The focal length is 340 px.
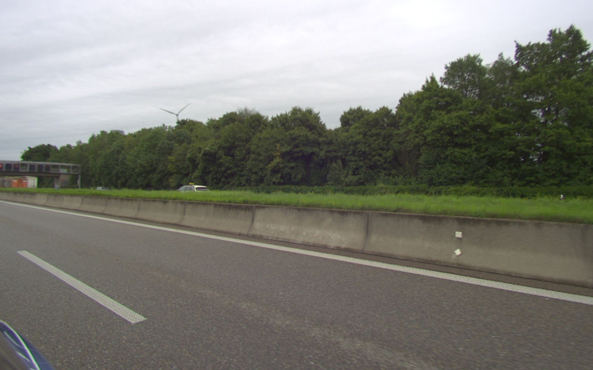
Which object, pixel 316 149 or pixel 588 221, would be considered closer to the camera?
pixel 588 221

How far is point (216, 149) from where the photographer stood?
61.5 metres

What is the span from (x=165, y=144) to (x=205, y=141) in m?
8.85

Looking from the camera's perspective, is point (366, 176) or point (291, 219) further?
point (366, 176)

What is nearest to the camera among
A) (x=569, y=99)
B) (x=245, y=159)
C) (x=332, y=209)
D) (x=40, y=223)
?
(x=332, y=209)

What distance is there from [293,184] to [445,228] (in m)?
46.4

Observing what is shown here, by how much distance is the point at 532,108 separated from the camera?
105 ft

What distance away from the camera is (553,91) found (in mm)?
32274

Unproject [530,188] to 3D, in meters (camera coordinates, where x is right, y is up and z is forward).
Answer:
(20.33, -0.31, 29.77)

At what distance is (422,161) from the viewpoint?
3651 cm

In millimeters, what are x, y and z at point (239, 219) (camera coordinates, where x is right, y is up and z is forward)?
(-1574, -946, 9584)

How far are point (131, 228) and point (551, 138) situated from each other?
31.7 metres

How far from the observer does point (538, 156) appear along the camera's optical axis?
110ft

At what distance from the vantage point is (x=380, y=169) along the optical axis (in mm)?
42187

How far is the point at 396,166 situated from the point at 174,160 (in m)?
47.6

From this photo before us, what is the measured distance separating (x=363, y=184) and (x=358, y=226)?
120 ft

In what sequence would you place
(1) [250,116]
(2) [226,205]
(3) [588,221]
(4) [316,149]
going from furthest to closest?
(1) [250,116] → (4) [316,149] → (2) [226,205] → (3) [588,221]

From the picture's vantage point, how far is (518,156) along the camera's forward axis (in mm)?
33492

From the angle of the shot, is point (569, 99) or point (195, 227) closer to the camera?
point (195, 227)

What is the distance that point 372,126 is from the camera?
45.4 m

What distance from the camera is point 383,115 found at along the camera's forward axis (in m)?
44.3

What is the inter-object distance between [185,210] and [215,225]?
1.97 m

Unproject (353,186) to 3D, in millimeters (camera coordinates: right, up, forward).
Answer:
(7091, -146, 42456)
